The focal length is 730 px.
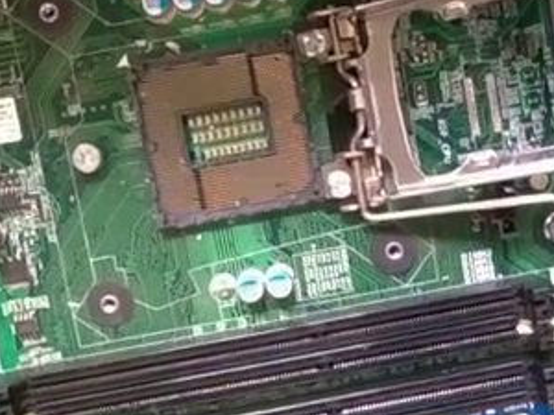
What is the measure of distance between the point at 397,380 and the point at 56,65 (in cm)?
11.9

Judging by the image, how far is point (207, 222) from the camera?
188 millimetres

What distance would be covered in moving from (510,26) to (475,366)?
8.8 cm

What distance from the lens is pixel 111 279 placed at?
18.9cm

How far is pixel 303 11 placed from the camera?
185mm

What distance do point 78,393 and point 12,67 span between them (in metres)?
0.085

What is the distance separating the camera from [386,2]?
6.84 inches

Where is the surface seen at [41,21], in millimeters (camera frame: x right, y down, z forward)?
(-59, -47, 185)

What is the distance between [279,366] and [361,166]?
5.5cm

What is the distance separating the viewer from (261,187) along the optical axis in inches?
7.35

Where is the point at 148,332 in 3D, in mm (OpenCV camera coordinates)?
(-33, 33, 190)

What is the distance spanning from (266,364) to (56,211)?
2.63 inches

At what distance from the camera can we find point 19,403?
0.184 meters

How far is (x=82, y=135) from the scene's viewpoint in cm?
18.7

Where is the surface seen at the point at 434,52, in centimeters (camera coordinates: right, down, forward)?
(4.0, -3.9, 18.7)

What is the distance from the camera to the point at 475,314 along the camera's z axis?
185 millimetres

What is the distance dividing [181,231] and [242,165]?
23 millimetres

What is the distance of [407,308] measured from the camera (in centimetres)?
18.5
